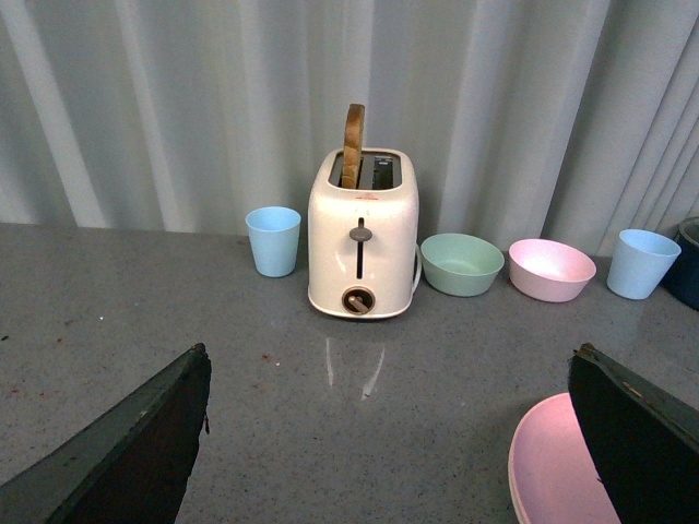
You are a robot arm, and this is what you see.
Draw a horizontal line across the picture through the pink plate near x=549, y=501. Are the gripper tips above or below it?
Above
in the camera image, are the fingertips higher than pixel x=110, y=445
Yes
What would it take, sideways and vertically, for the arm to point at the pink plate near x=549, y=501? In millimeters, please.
Right by 156 millimeters; down by 273 millimeters
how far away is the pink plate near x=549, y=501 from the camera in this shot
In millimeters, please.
354 millimeters
